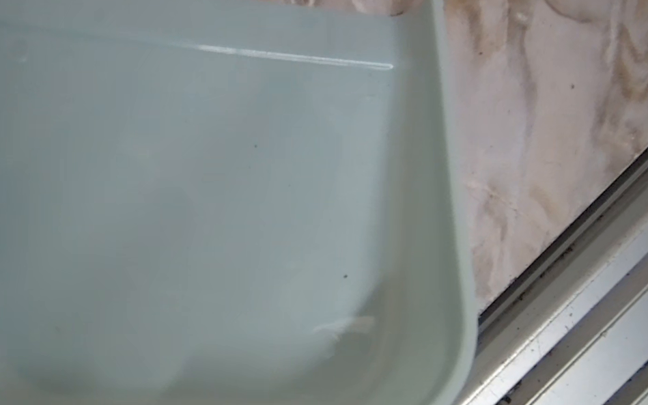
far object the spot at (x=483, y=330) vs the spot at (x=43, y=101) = the spot at (x=483, y=330)
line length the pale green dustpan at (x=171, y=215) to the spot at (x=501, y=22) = 11.7 centimetres
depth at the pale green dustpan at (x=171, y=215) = 11.7 centimetres
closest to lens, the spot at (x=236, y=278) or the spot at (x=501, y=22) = the spot at (x=236, y=278)
